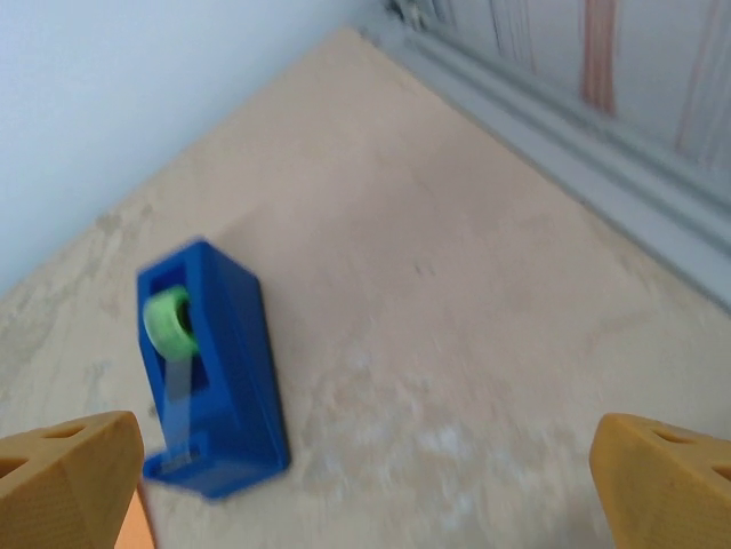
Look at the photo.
Of point 634,52 and point 545,49, the more distant from the viewpoint is point 545,49.
The dispenser at 211,372 appears at a camera distance of 10.2 inches.
Looking through the camera, point 302,275 is about 13.4 inches away.
The depth of point 705,174 is 10.9 inches.
